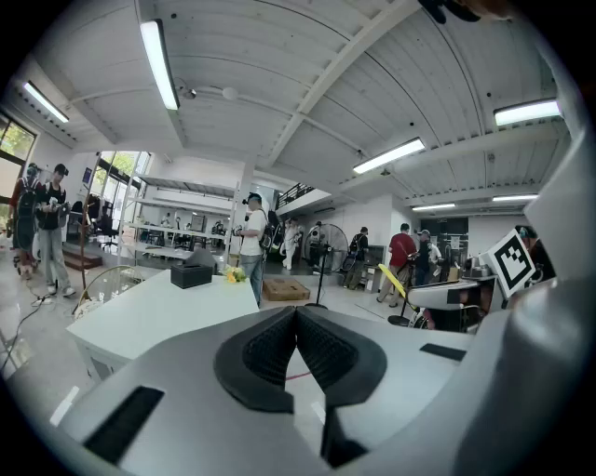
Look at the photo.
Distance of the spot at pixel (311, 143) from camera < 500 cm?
Yes.
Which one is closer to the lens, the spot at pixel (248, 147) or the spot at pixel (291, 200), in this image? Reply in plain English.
That's the spot at pixel (248, 147).
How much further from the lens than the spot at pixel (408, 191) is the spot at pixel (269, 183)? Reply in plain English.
The spot at pixel (269, 183) is 222 cm farther back.
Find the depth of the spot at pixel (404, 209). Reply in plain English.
Depth: 371 cm.
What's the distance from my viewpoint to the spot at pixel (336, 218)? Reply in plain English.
Close to 494 cm.
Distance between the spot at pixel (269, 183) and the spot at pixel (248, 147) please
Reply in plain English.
Roughly 282 cm.
